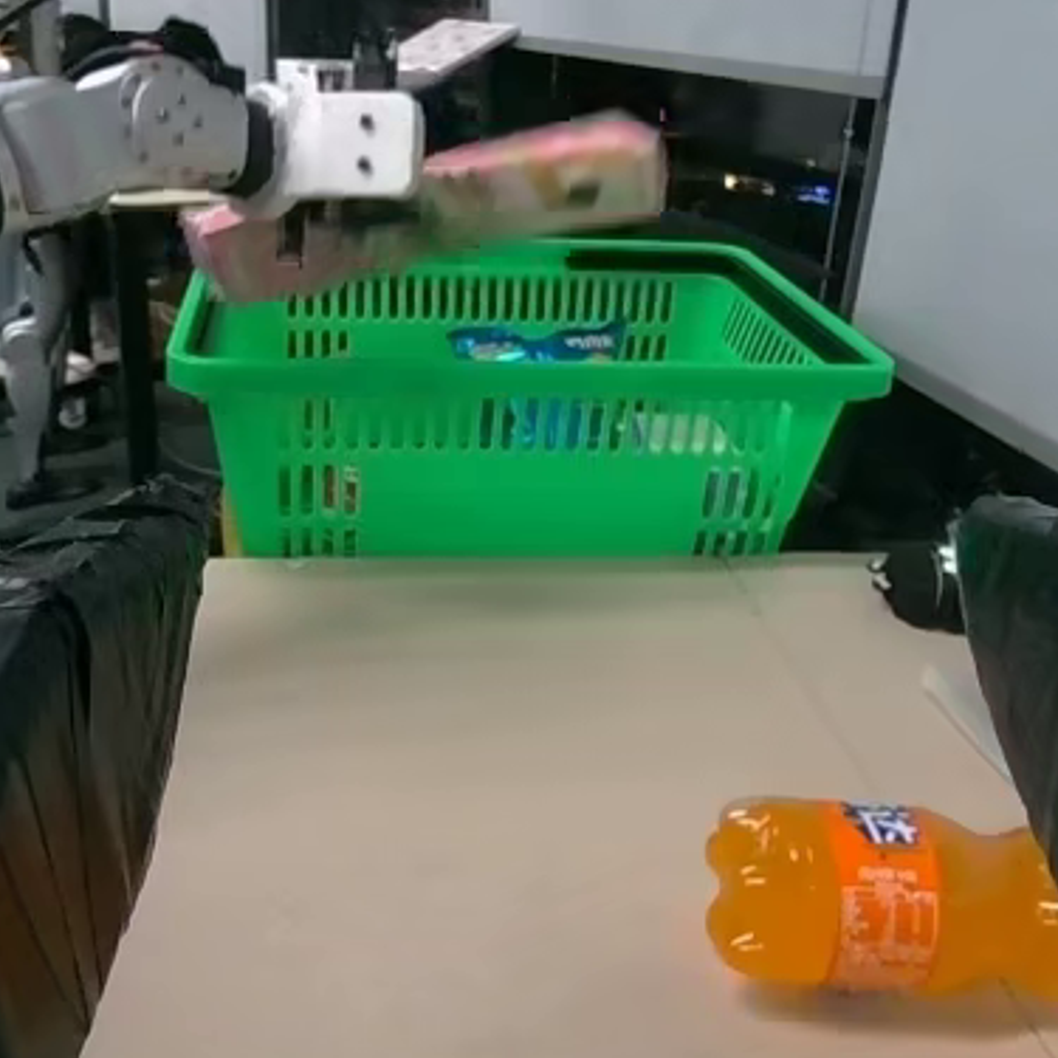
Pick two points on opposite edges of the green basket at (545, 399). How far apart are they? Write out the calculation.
Real size: about 36.2 cm
Edge pixels: (204, 399), (861, 399)
Apparent size = 861 - 204 = 657 px
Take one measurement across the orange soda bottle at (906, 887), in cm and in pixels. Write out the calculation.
Real size: about 5.5 cm
Edge pixels: (901, 989), (911, 808)
Apparent size = sqrt((911 - 901)^2 + (989 - 808)^2) = 181 px
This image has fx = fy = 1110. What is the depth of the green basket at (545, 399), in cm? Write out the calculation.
Distance = focal length * real size / apparent size = 1110 * 36.2 / 657 = 61.2 cm
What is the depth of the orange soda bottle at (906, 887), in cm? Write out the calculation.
Distance = focal length * real size / apparent size = 1110 * 5.5 / 181 = 33.7 cm
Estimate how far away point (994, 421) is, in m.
1.07
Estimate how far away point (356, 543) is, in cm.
64.9
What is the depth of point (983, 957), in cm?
33.8
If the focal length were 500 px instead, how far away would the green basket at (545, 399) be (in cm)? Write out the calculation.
Distance = focal length * real size / apparent size = 500 * 36.2 / 657 = 27.5 cm
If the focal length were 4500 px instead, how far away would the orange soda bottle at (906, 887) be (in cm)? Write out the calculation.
Distance = focal length * real size / apparent size = 4500 * 5.5 / 181 = 136.7 cm
